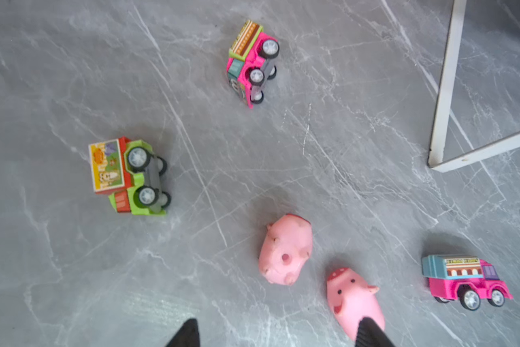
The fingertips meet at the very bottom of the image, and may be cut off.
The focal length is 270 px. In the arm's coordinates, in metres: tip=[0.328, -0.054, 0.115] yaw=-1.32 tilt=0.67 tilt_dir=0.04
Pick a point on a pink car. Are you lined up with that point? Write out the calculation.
Pink car: pixel (465, 281)
Spot straight below the gripper: (254, 283)
Offset right in the picture: about 0.148 m
Offset up in the picture: about 0.000 m
Picture right, in the arm's axes = (cos(yaw), sin(yaw)) = (cos(-1.32), sin(-1.32)) = (0.248, -0.969)
Picture up, in the arm's axes = (-sin(yaw), cos(yaw)) = (0.969, 0.248)
Move = offset right * picture right + offset up * picture up = 0.148 * (0.248, -0.969) + 0.000 * (0.969, 0.248) = (0.037, -0.143) m
Goal = tip + move = (0.328, -0.054) + (0.037, -0.143) = (0.365, -0.197) m
Distance to move = sqrt(0.037^2 + (-0.143)^2) = 0.148 m
Lined up (within 0.02 m)? 0.148 >= 0.02, so no
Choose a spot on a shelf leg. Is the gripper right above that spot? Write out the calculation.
Shelf leg: pixel (448, 66)
Spot straight below the gripper: (254, 283)
Offset right in the picture: about 0.173 m
Offset up in the picture: about 0.169 m
Picture right, in the arm's axes = (cos(yaw), sin(yaw)) = (cos(-1.32), sin(-1.32)) = (0.248, -0.969)
Picture up, in the arm's axes = (-sin(yaw), cos(yaw)) = (0.969, 0.248)
Move = offset right * picture right + offset up * picture up = 0.173 * (0.248, -0.969) + 0.169 * (0.969, 0.248) = (0.207, -0.126) m
Goal = tip + move = (0.328, -0.054) + (0.207, -0.126) = (0.535, -0.180) m
Distance to move = sqrt(0.207^2 + (-0.126)^2) = 0.242 m
Lined up (within 0.02 m)? 0.242 >= 0.02, so no
